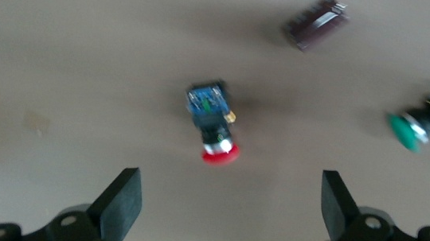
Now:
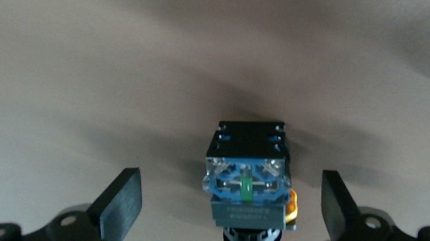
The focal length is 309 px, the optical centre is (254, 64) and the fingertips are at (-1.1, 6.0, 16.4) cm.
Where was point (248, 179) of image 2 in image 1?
[207, 103]
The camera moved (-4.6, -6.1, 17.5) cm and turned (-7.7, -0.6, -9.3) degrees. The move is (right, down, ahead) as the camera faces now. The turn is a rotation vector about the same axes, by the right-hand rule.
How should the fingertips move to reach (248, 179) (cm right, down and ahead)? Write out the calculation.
Match in image 1: (207, 103)
Lens distortion: small
With the camera's turn undone = (207, 103) rotated by (7.7, 0.6, 9.3) degrees = (208, 54)
Disparity in y = 54 − 179 = -125 px
Pixels from centre = 54 − 64 = -10 px
Depth = (focal length × move down − pixels from centre × move ahead) / disparity = (309 × (-6.1) − (-10) × 17.5) / (-125) = (-1884.9 − (-175)) / (-125) = -1709.9 / (-125) = 13.7 cm
Right of the camera = (x − centre x) × depth / focal length = (248 − 254) × 13.7 / 309 = -0.3 cm
Down from the camera = (y − centre y) × depth / focal length = (179 − 64) × 13.7 / 309 = 5.1 cm
Offset = (right, down, depth) − fingertips = (-0.3, 5.1, 13.7) − (-1.1, 6.0, 16.4) = (0.8, -0.9, -2.7) cm
Between the fingers? maybe
